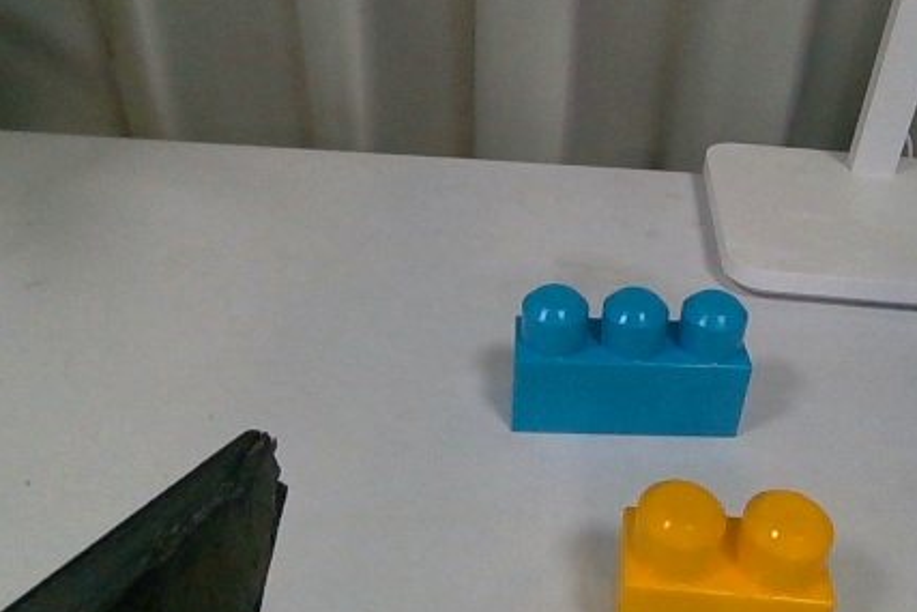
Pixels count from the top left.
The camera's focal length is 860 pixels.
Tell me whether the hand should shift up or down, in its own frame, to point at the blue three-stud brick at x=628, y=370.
Down.
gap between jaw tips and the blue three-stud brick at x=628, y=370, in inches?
About 9.4 in.
